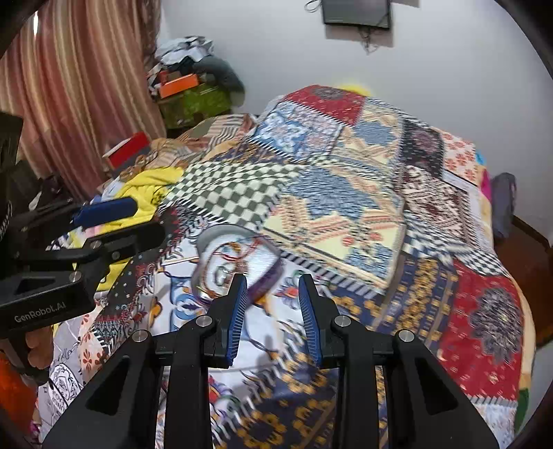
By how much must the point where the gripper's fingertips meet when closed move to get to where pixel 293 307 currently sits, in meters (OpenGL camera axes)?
(0.025, -0.046, -0.084)

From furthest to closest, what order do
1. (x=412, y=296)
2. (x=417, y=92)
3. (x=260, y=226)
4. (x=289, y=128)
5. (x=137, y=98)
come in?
1. (x=137, y=98)
2. (x=417, y=92)
3. (x=289, y=128)
4. (x=260, y=226)
5. (x=412, y=296)

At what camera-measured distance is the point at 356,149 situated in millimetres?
488

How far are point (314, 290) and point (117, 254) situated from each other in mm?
107

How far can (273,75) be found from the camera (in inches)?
49.34

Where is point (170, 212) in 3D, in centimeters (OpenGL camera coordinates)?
(-15.4, 2.4, -30.7)

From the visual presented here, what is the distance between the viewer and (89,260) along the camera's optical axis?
81mm

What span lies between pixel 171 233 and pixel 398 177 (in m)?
0.50

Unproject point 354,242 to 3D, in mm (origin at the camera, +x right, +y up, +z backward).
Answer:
(98, -17, -232)

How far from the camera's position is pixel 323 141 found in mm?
533

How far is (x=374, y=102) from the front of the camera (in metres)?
0.56

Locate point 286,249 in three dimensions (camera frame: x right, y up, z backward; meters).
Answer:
(0.020, -0.025, -0.253)

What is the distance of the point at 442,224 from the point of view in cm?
32.9

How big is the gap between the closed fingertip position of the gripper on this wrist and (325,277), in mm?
110

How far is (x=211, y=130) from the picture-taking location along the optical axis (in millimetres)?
987

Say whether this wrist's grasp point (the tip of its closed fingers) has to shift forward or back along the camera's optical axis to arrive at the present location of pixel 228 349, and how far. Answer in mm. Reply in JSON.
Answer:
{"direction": "back", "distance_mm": 63}

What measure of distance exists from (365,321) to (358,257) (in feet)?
0.23

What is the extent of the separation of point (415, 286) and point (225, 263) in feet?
0.70

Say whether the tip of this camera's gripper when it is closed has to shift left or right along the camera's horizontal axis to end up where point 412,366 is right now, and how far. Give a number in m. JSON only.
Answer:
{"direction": "right", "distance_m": 0.047}

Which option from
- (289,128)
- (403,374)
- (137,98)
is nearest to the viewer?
(403,374)

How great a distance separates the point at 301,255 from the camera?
9.50 inches

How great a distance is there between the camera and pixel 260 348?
185mm

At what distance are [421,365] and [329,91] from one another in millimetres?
755

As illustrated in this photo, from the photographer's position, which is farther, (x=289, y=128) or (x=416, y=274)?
(x=289, y=128)

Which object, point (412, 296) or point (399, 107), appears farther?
point (399, 107)

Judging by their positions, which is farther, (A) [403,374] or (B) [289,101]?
(B) [289,101]

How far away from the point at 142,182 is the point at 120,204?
39.3cm
